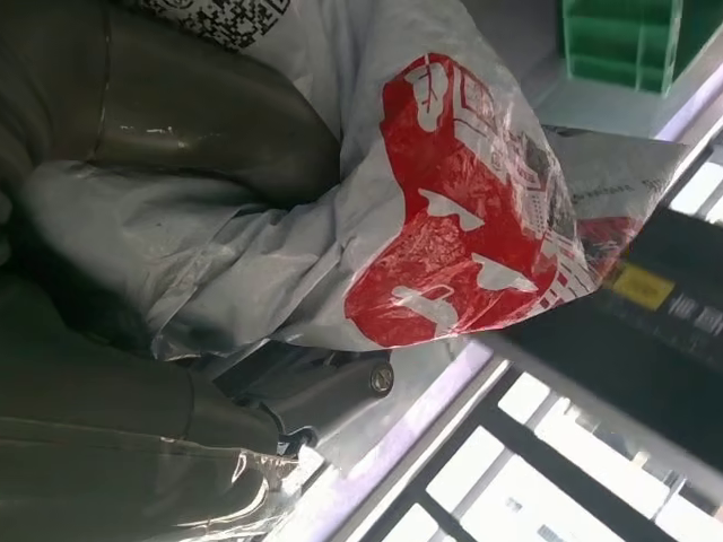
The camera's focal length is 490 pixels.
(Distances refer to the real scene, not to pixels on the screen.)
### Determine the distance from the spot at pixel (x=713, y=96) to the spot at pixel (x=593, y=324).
roughly 281 cm

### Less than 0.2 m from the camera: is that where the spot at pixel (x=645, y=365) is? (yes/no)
no

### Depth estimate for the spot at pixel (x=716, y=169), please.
Looks like 249 cm.

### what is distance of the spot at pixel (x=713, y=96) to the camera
Somewhere near 241 cm.

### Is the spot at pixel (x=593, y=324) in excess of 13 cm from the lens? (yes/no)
yes

